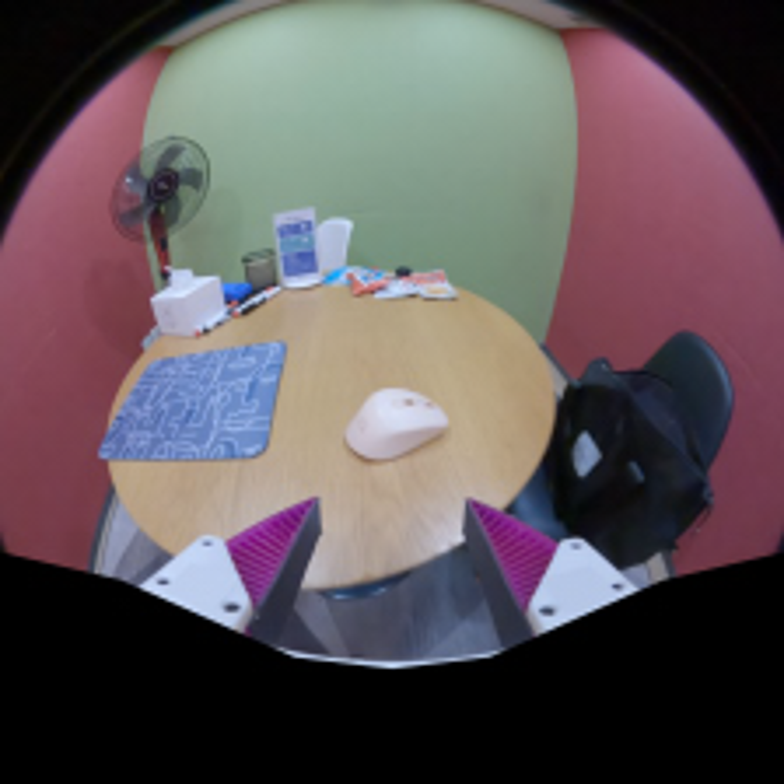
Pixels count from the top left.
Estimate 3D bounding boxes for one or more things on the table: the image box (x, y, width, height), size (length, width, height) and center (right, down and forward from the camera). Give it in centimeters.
- white computer mouse: [346, 388, 102, 70], [10.3, 5.2, 4.8], [0.4, 3.7, 32.8] cm

